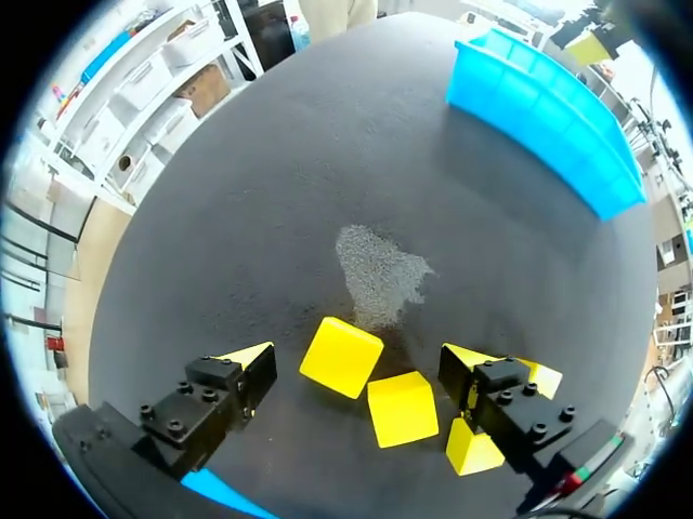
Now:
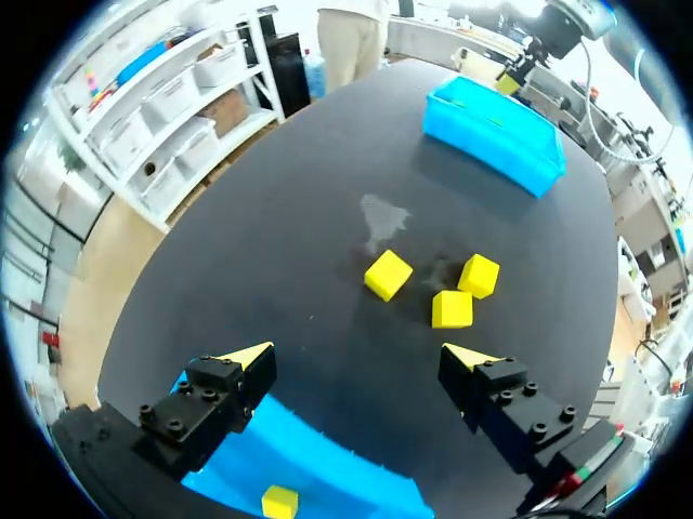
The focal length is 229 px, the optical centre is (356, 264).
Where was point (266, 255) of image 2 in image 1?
[195, 340]
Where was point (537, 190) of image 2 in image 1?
[605, 213]
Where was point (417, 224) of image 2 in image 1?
[442, 289]
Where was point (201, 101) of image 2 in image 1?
[175, 81]
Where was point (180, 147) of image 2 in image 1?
[156, 134]
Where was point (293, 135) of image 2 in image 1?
[239, 116]
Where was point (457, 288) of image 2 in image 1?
hidden
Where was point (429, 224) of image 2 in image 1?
[463, 287]
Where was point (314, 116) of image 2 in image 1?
[274, 83]
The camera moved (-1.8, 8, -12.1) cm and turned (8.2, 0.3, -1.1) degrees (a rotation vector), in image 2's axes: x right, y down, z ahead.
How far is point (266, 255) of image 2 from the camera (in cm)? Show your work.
Match in image 1: (195, 340)
Lens distortion: too large to triangulate
Depth by eye: about 23.8 cm
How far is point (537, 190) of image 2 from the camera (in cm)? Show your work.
Match in image 1: (605, 213)
Lens distortion: too large to triangulate
Depth by eye: about 24.9 cm
